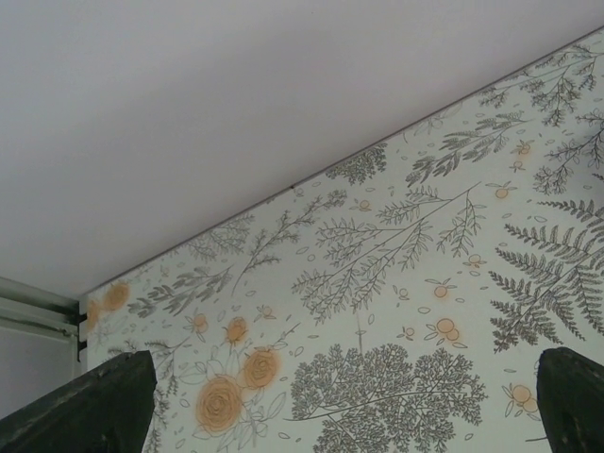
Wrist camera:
What's the straight distance from the spot at (x=8, y=94) over to the spot at (x=102, y=67) in cm? Tell me briefly.
roughly 5.7 cm

Which of the spot at (x=102, y=67) and the spot at (x=397, y=267) is the camera farther from? Answer in a sentence.
The spot at (x=397, y=267) lies farther out.

Checking: how far is the spot at (x=319, y=90) from the spot at (x=216, y=136) in cm? Tell me briefly.
About 8.8 cm apart.

Can you measure the spot at (x=397, y=267) to the spot at (x=571, y=159) in cm? Tell me briefly.
Roughly 15.1 cm in a straight line.

